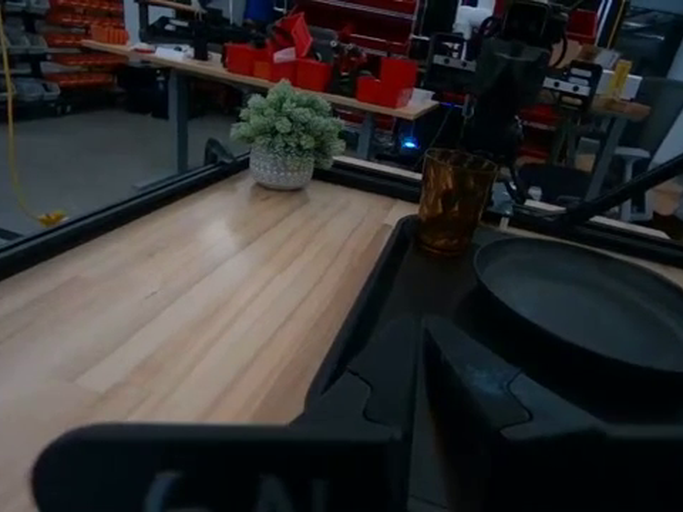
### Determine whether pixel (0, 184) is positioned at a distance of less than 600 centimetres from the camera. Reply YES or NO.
YES

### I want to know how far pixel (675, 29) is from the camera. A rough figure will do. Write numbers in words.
four hundred one centimetres

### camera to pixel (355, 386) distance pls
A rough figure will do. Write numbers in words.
seven centimetres

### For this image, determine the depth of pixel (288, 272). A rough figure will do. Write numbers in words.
forty-eight centimetres

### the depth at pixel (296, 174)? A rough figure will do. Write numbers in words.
sixty-eight centimetres

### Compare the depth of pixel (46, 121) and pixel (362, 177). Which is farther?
pixel (46, 121)

